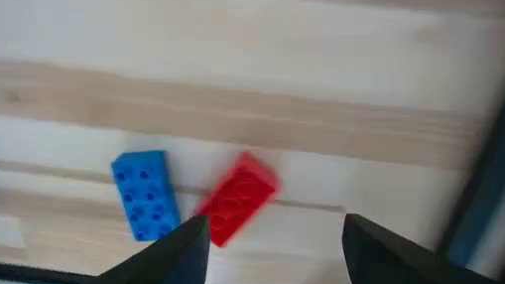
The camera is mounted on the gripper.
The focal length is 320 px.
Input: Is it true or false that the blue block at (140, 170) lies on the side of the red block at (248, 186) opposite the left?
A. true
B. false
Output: B
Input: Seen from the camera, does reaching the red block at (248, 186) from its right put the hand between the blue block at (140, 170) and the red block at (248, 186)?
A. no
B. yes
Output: A
